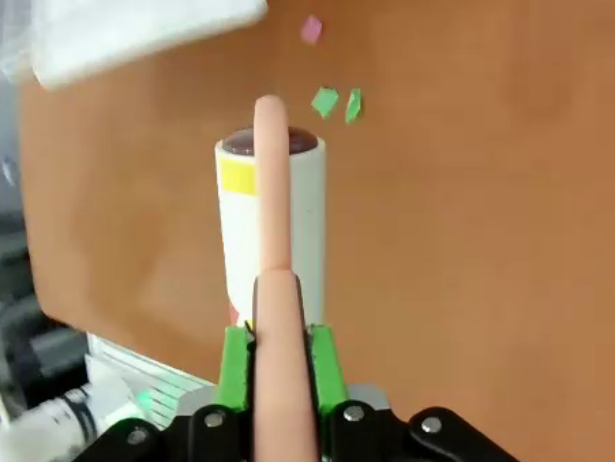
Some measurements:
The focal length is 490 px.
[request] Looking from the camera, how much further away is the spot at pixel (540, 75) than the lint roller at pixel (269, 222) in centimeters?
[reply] Around 22.4 cm deeper.
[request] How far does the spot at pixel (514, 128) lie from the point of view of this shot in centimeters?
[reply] Roughly 40.8 cm.
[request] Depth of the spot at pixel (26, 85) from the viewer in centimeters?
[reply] 89.1 cm from the camera.
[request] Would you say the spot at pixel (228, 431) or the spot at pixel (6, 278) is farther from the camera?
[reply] The spot at pixel (6, 278) is deeper.
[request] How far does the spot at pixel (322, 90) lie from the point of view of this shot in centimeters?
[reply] 51.2 cm.
